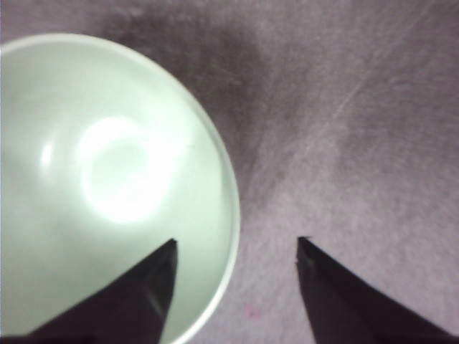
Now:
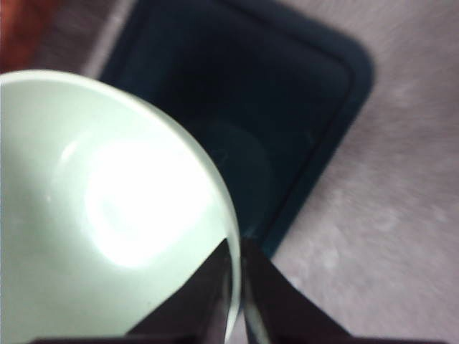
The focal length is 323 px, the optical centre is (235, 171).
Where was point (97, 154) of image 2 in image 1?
out of view
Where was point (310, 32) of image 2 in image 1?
out of view
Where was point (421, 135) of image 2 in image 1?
out of view
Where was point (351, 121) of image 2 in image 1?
out of view
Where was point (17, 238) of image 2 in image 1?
out of view
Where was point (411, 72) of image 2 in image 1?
out of view
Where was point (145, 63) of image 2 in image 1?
out of view
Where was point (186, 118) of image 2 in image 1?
out of view
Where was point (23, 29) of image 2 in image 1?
out of view
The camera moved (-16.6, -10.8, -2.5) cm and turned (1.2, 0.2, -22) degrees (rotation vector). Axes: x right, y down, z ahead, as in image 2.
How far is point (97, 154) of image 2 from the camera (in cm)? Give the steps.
Same point in image 1: out of view, so can't triangulate
Estimated depth ≈ 15.4 cm
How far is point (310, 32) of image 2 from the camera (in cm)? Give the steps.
Same point in image 1: out of view, so can't triangulate
Estimated depth ≈ 19.4 cm
